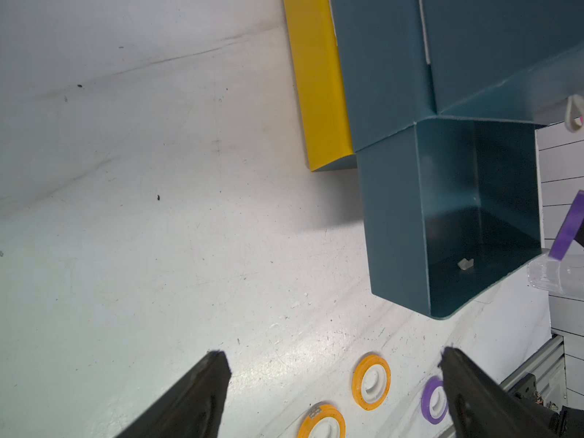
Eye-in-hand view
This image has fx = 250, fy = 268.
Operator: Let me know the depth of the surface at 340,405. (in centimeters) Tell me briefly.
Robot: Looks like 27.1 cm.
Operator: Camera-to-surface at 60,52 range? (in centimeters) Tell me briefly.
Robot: Maybe 18.9 cm.
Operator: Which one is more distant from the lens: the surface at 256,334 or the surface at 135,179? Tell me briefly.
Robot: I think the surface at 256,334.
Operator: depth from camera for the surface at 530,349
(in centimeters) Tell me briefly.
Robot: It's roughly 48.6 cm from the lens.
